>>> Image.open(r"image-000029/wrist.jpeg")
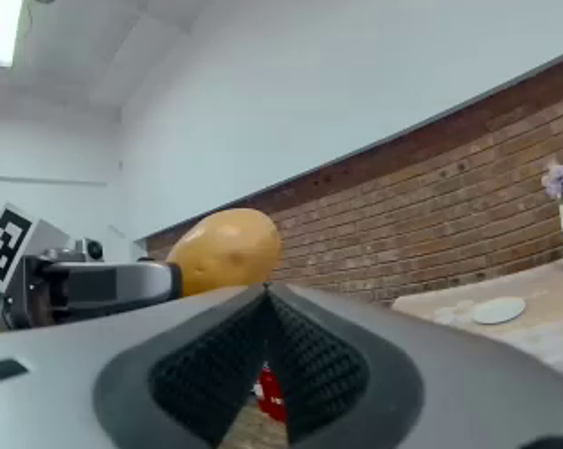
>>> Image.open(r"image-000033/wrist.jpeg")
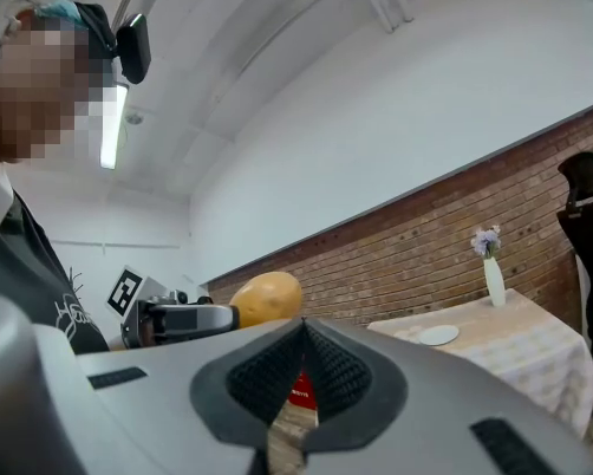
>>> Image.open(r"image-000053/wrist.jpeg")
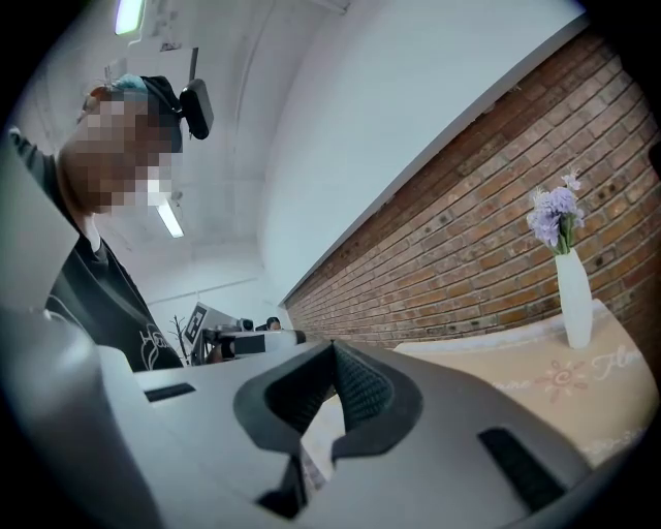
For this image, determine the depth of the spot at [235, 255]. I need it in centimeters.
about 325.7 centimeters

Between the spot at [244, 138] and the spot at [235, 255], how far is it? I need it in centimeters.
about 250.4 centimeters

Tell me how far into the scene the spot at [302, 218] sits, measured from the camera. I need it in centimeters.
about 134.7 centimeters

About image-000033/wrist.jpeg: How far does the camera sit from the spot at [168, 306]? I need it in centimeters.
about 16.6 centimeters

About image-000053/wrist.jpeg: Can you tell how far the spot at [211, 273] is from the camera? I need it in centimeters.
about 287.5 centimeters

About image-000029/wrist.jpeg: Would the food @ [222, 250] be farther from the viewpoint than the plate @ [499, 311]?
nope

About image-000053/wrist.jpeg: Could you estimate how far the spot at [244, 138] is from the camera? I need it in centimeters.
about 149.2 centimeters

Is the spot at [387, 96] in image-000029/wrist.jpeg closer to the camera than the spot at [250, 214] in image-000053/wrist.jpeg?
yep

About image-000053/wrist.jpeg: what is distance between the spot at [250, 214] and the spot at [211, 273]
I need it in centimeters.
about 154.9 centimeters

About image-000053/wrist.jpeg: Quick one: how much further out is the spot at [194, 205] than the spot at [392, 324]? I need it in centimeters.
about 115.1 centimeters

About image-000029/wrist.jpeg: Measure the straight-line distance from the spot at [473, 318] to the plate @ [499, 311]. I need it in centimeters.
about 7.4 centimeters

